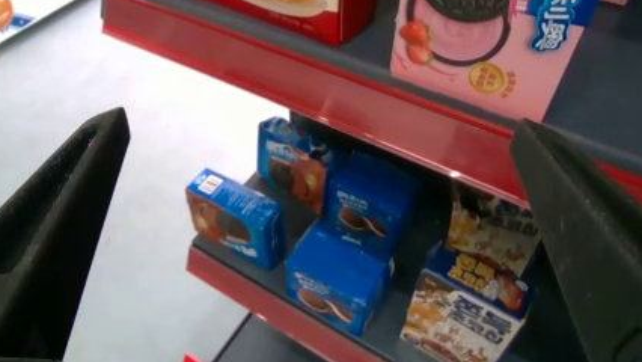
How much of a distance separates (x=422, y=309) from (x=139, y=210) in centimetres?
98.9

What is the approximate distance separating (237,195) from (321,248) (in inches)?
5.07

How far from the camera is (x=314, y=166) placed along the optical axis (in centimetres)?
68.0

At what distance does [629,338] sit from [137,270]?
49.51 inches

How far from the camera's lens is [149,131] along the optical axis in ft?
4.963

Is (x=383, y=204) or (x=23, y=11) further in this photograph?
(x=23, y=11)

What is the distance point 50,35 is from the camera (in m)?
1.799

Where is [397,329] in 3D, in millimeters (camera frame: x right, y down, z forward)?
(93, 183, 622)

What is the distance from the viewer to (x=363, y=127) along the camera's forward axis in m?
0.325

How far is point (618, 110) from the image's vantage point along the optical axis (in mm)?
294

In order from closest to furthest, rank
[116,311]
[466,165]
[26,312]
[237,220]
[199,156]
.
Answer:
[26,312] → [466,165] → [237,220] → [116,311] → [199,156]

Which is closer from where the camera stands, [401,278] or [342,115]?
[342,115]

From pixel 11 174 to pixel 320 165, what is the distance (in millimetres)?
1132

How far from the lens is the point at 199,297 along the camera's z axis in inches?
46.46

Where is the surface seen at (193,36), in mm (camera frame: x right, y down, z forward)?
(-97, -110, 363)

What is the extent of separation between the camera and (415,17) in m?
0.274

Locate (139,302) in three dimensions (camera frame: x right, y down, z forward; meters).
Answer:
(-0.440, 0.295, 1.168)

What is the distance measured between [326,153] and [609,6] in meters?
0.384

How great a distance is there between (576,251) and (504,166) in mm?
192

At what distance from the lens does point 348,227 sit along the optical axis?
0.694 meters

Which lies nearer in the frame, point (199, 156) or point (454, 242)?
point (454, 242)

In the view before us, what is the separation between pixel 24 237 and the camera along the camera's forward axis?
8.8 centimetres

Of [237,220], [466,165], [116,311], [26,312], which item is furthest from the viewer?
[116,311]
